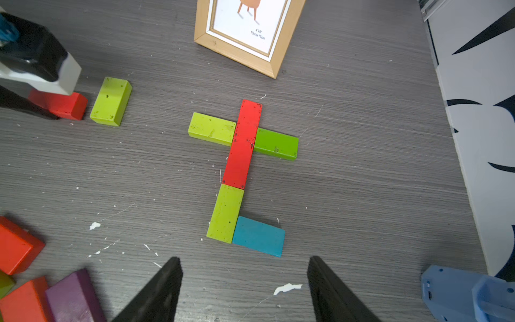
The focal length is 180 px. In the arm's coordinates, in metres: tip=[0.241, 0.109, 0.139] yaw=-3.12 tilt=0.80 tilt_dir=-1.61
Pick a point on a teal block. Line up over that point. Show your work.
Teal block: pixel (261, 237)
Where the gripper would land: (242, 246)
Gap right in the picture ~ 0.022 m
Gap up in the picture ~ 0.010 m
Picture right, in the arm's axes = (cos(yaw), sin(yaw)) = (cos(-3.12), sin(-3.12)) = (-1.000, -0.022)
Picture up, in the arm's axes = (-sin(yaw), cos(yaw)) = (0.022, -1.000)
Move = gap right * picture right + gap up * picture up = 0.022 * (-1.000, -0.022) + 0.010 * (0.022, -1.000) = (-0.022, -0.010) m
Goal = tip + move = (0.241, 0.109) + (-0.022, -0.010) = (0.219, 0.099) m
Distance to move = sqrt((-0.022)**2 + (-0.010)**2) = 0.024 m
Lined up to begin with (within 0.02 m)? 0.024 >= 0.02, so no
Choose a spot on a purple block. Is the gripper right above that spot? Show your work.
Purple block: pixel (74, 303)
Where the gripper would land: (242, 246)
Gap right in the picture ~ -0.160 m
Gap up in the picture ~ -0.048 m
Picture right, in the arm's axes = (cos(yaw), sin(yaw)) = (cos(-3.12), sin(-3.12)) = (-1.000, -0.022)
Picture up, in the arm's axes = (-sin(yaw), cos(yaw)) = (0.022, -1.000)
Move = gap right * picture right + gap up * picture up = -0.160 * (-1.000, -0.022) + (-0.048) * (0.022, -1.000) = (0.159, 0.052) m
Goal = tip + move = (0.241, 0.109) + (0.159, 0.052) = (0.400, 0.161) m
Distance to move = sqrt(0.159**2 + 0.052**2) = 0.167 m
Lined up (within 0.02 m)? 0.167 >= 0.02, so no
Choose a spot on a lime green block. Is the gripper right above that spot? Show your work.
Lime green block: pixel (110, 106)
Where the gripper would land: (242, 246)
Gap right in the picture ~ -0.175 m
Gap up in the picture ~ 0.156 m
Picture right, in the arm's axes = (cos(yaw), sin(yaw)) = (cos(-3.12), sin(-3.12)) = (-1.000, -0.022)
Picture up, in the arm's axes = (-sin(yaw), cos(yaw)) = (0.022, -1.000)
Move = gap right * picture right + gap up * picture up = -0.175 * (-1.000, -0.022) + 0.156 * (0.022, -1.000) = (0.178, -0.152) m
Goal = tip + move = (0.241, 0.109) + (0.178, -0.152) = (0.419, -0.043) m
Distance to move = sqrt(0.178**2 + (-0.152)**2) = 0.234 m
Lined up (within 0.02 m)? 0.234 >= 0.02, so no
